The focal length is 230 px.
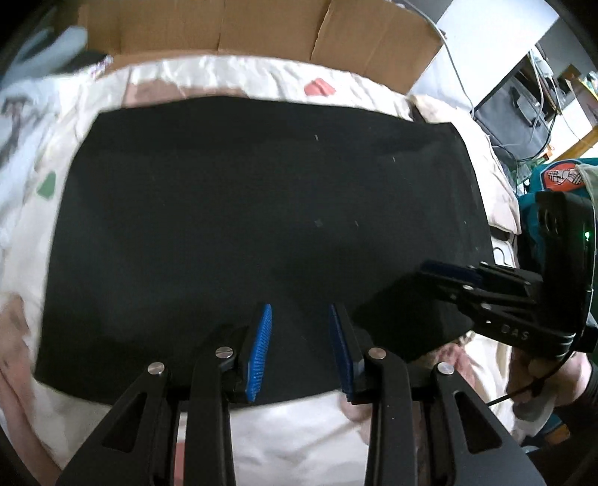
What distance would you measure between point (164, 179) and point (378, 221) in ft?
0.74

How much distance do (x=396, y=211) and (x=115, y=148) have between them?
341mm

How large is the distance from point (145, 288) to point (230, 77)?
0.34 meters

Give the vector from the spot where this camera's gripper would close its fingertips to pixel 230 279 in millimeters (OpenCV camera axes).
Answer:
(-57, -12, 54)

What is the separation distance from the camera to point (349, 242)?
8.72 inches

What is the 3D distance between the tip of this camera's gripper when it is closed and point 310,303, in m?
0.07

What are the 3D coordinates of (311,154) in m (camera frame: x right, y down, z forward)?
(0.014, -0.110, 0.243)

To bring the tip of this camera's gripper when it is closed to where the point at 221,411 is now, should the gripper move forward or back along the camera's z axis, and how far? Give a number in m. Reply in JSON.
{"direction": "back", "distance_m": 0.081}

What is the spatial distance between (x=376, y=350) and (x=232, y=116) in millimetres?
281

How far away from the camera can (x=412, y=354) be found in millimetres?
204

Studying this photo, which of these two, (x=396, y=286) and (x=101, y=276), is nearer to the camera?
(x=101, y=276)

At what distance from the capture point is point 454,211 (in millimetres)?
260

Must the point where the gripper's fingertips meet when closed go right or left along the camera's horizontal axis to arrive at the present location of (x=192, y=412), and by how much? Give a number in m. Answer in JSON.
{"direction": "left", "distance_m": 0.029}

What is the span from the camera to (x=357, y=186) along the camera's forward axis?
244 millimetres

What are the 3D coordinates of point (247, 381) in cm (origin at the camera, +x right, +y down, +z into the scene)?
(-1.7, 4.2, 6.5)

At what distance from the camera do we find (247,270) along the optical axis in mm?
191

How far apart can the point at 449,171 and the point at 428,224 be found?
0.398 ft

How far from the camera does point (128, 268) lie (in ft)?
0.53

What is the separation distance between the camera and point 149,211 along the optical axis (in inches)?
7.08

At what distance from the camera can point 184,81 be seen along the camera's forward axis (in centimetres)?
25.7

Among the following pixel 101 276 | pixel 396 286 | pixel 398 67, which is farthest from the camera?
pixel 398 67

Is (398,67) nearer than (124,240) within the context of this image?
No

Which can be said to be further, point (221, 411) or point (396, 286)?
point (396, 286)

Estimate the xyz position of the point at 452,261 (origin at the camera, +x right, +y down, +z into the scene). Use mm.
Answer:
(188, 12, 238)

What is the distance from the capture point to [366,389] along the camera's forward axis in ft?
0.21

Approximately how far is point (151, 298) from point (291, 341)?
124mm

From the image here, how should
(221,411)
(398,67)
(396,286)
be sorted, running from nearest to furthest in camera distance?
1. (221,411)
2. (396,286)
3. (398,67)
